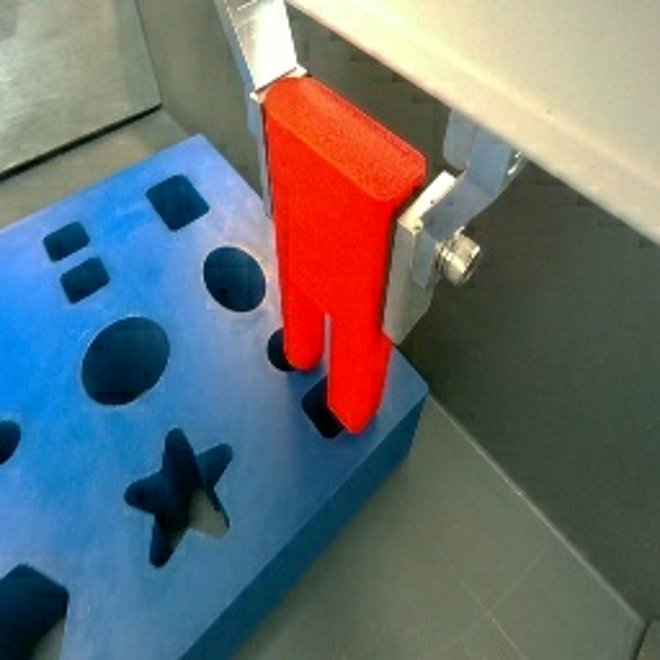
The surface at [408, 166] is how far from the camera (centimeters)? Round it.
11 cm from the camera.
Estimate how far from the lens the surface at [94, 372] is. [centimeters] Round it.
I'd say 21 cm.
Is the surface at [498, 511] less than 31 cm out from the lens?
yes
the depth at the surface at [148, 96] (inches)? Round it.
I'd say 16 in.
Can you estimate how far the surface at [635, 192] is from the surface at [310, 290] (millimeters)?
Roughly 106 mm in a straight line.
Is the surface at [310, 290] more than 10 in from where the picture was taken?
no
